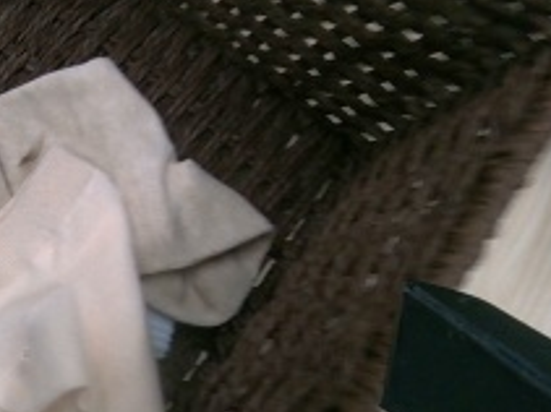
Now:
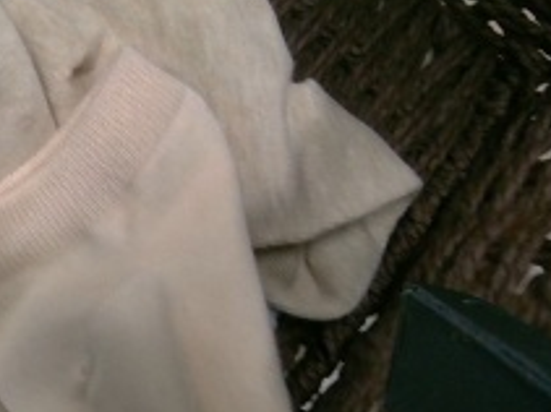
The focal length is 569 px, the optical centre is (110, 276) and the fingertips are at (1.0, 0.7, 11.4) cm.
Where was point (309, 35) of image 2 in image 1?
[199, 128]
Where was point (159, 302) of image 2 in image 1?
[72, 305]
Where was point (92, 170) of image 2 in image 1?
[31, 223]
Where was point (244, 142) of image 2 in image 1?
[136, 202]
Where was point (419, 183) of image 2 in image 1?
[270, 227]
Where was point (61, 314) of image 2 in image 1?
[11, 317]
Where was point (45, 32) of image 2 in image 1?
[4, 136]
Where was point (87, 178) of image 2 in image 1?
[28, 228]
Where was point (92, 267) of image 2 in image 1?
[31, 285]
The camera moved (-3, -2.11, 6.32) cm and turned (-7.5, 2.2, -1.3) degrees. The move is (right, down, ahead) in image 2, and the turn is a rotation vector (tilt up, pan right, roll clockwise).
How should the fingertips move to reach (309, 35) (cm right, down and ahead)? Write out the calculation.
In image 1: (199, 128)
Lens distortion: small
Corrected for the turn = (199, 128) rotated by (7.5, -2.2, 1.3) degrees = (184, 48)
Shift in x = 184 − 309 = -125 px
Pixels from centre = 184 − 110 = 74 px
Depth = (focal length × move right − pixels from centre × move ahead) ÷ shift = (569 × (-3) − 74 × 6.32) ÷ (-125) = (-1707 − 467.68) ÷ (-125) = -2174.68 ÷ (-125) = 17.4 cm
Right of the camera = (x − centre x) × depth ÷ focal length = (309 − 110) × 17.4 ÷ 569 = 6.1 cm
Down from the camera = (y − centre y) × depth ÷ focal length = (35 − 276) × 17.4 ÷ 569 = -7.4 cm
Offset = (right, down, depth) − fingertips = (6.1, -7.4, 17.4) − (1.0, 0.7, 11.4) = (5.1, -8.1, 6.0) cm
If I closed now, would that point be between the fingertips? no
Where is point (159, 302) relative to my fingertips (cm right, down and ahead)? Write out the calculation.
In image 1: (72, 305)
Lens distortion: small
Corrected for the turn = (72, 305) rotated by (7.5, -2.2, 1.3) degrees = (50, 229)
Shift in x = 50 − 159 = -109 px
Pixels from centre = 50 − 110 = -60 px
Depth = (focal length × move right − pixels from centre × move ahead) ÷ shift = (569 × (-3) − (-60) × 6.32) ÷ (-109) = (-1707 − (-379.2)) ÷ (-109) = -1327.8 ÷ (-109) = 12.2 cm
Right of the camera = (x − centre x) × depth ÷ focal length = (159 − 110) × 12.2 ÷ 569 = 1.1 cm
Down from the camera = (y − centre y) × depth ÷ focal length = (302 − 276) × 12.2 ÷ 569 = 0.6 cm
Offset = (right, down, depth) − fingertips = (1.1, 0.6, 12.2) − (1.0, 0.7, 11.4) = (0.1, -0.1, 0.8) cm
If I closed now, would that point be between the fingertips? maybe
